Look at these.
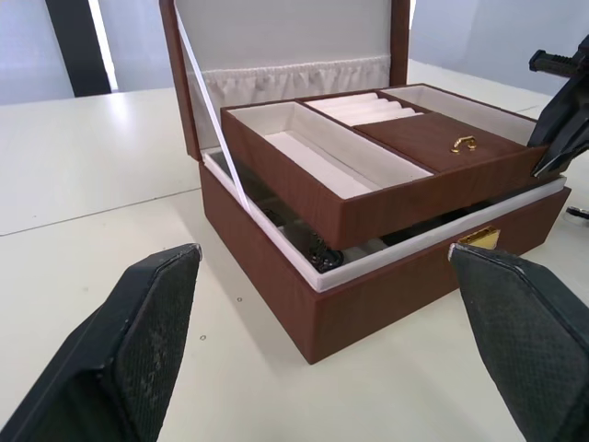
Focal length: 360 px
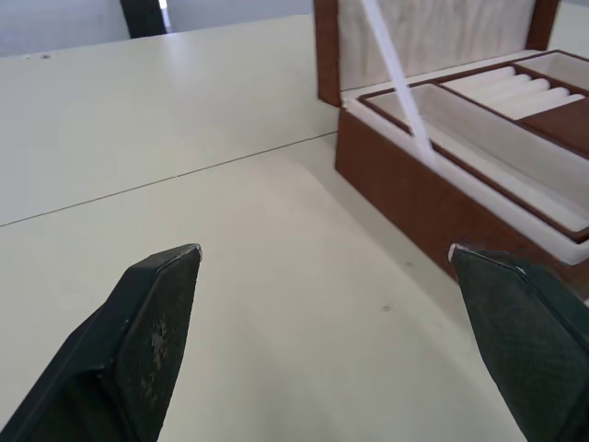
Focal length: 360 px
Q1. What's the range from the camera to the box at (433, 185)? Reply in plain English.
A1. The box at (433, 185) sits about 18.8 cm away.

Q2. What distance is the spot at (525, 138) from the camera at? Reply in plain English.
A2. Estimated at 20.3 cm.

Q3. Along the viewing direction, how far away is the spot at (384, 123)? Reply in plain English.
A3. 21.2 cm, roughly.

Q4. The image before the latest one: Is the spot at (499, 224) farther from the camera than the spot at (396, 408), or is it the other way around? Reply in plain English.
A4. The more distant is the spot at (499, 224).

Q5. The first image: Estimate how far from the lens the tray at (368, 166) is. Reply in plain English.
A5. Depth: 23.7 cm.

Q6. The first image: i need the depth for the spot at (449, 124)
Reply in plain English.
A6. 28.7 cm from the camera.

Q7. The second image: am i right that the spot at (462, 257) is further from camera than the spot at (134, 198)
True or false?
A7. false

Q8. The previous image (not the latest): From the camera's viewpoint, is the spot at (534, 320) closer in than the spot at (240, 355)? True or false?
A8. true

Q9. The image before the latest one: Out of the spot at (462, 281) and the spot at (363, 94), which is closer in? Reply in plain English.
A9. The spot at (462, 281), by the look of it.

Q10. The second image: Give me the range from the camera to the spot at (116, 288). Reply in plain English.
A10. Depth: 6.8 cm.

